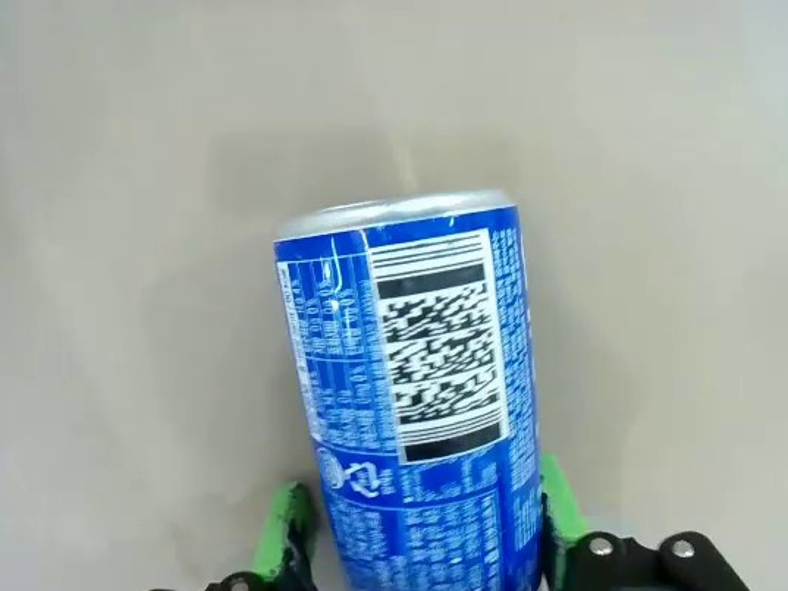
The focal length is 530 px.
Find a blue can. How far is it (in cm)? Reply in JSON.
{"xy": [405, 292], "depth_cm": 9.1}
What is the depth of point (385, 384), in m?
0.096
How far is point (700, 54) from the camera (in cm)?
13.0
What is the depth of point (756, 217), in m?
0.144
